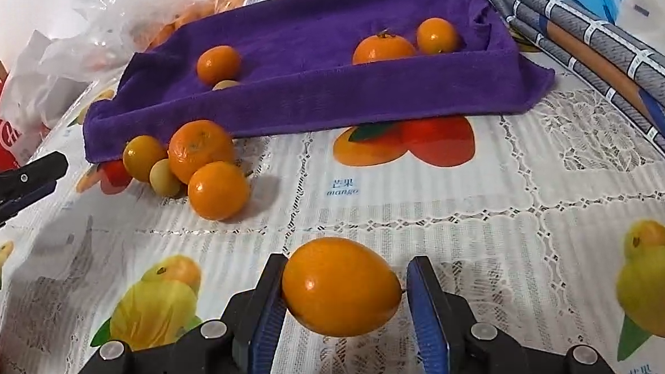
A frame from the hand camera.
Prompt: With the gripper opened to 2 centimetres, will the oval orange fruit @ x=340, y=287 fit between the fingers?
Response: No

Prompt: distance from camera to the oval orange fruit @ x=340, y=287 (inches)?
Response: 3.8 inches from the camera.

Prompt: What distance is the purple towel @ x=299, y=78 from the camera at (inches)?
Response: Approximately 8.1 inches.

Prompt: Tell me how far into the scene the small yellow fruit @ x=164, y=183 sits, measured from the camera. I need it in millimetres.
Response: Somewhere near 197 millimetres.

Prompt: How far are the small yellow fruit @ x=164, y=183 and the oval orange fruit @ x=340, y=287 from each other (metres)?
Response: approx 0.154 metres

